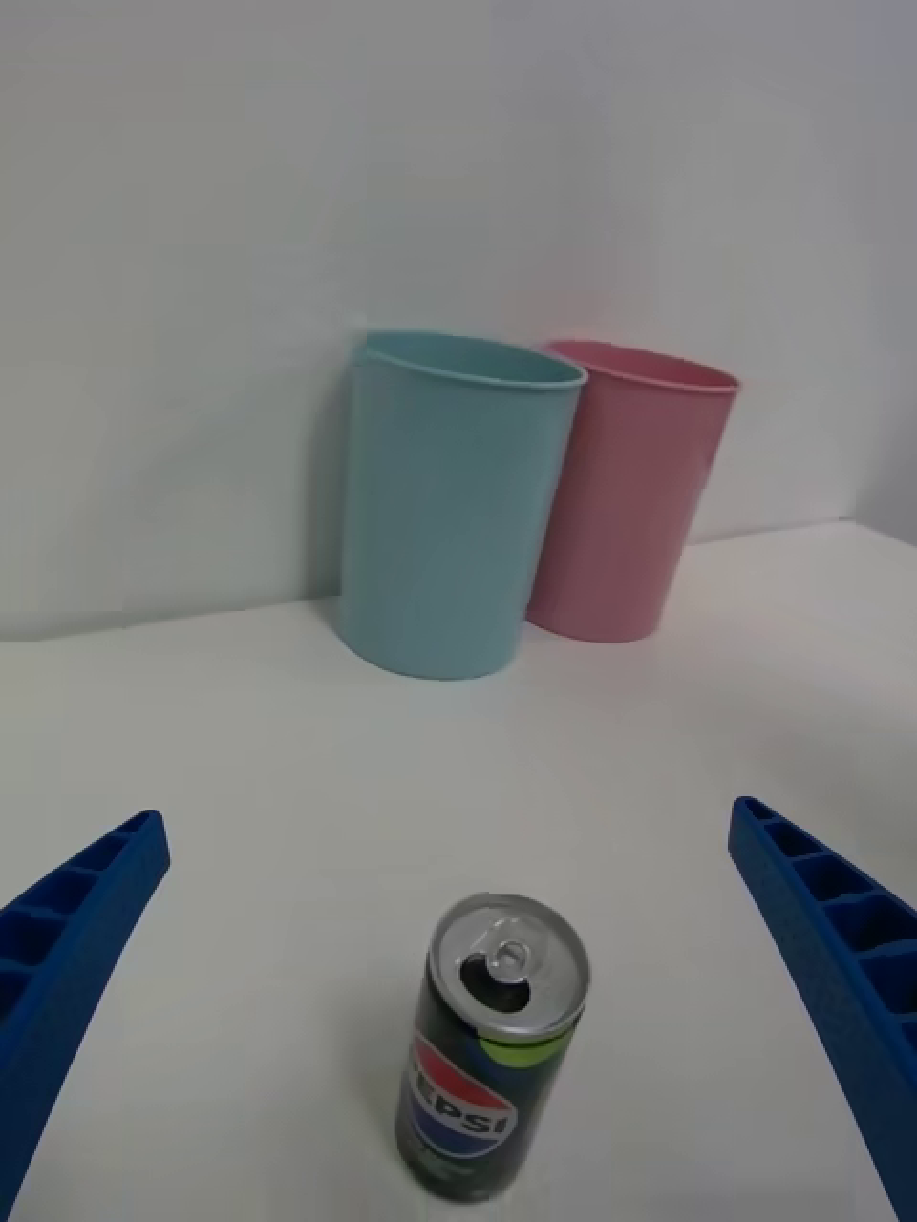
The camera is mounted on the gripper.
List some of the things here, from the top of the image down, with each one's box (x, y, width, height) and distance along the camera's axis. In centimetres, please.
- light blue bin: [340, 332, 246, 348], 47.5 cm
- pink bin: [527, 340, 212, 302], 55.7 cm
- pepsi can: [395, 894, 195, 309], 23.3 cm

